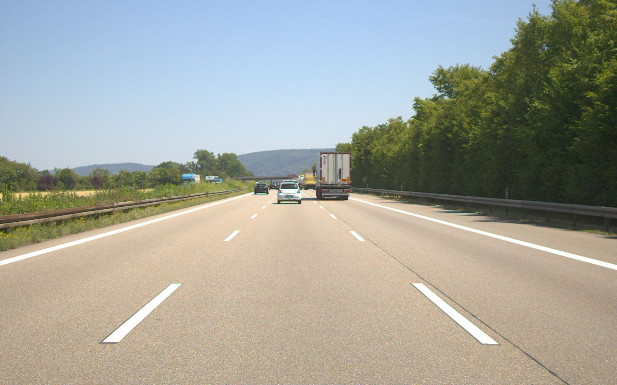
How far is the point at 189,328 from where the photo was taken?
1134 centimetres

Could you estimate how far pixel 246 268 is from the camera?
19.3 m

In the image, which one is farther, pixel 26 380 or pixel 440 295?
pixel 440 295

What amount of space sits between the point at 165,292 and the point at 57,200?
2167cm

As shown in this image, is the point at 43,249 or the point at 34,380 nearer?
the point at 34,380

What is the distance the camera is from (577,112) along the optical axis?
4384 centimetres

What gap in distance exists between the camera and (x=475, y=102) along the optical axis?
7468 cm

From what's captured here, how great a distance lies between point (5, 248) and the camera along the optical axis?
77.6 ft

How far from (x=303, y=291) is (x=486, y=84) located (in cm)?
6014

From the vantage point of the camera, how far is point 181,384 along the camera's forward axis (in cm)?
821

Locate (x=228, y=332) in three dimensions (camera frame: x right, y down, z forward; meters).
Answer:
(-0.78, 1.45, 11.09)

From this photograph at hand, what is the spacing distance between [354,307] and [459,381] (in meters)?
4.86

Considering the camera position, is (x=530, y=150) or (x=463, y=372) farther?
(x=530, y=150)

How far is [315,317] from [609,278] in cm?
698

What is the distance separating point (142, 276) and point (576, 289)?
669 centimetres

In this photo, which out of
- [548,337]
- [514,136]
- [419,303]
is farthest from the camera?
[514,136]

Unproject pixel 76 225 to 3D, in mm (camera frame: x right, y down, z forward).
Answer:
(-6808, 1090, 32522)

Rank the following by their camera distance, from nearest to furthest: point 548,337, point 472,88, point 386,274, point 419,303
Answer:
point 548,337 → point 419,303 → point 386,274 → point 472,88

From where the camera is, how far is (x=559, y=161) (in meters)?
46.0

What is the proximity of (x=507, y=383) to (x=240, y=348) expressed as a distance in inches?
108

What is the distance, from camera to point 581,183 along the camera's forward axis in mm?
42405

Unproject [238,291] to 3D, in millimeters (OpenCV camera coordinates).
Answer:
(-926, 1408, 15124)

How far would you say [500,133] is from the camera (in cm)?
6055
